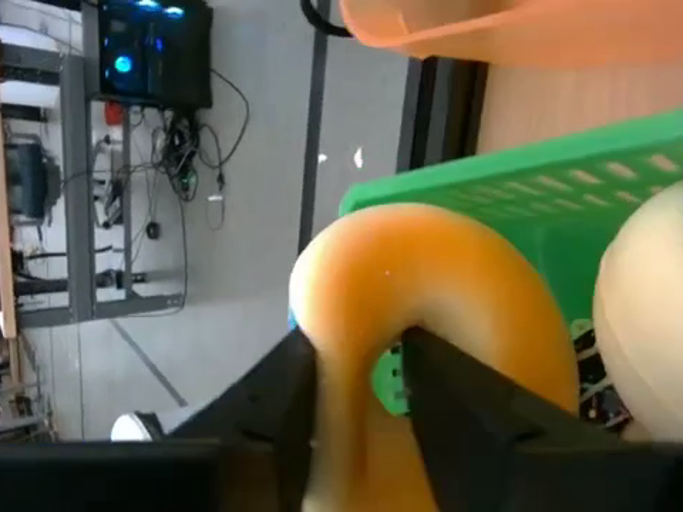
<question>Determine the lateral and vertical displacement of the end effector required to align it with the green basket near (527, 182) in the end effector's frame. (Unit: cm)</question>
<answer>4.3 to the right and 3.5 up</answer>
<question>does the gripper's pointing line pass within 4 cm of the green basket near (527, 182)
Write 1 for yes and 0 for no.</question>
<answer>0</answer>
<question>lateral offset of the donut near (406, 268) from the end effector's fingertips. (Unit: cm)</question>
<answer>1.0 to the right</answer>
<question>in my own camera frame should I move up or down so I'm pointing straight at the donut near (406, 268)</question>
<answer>up</answer>
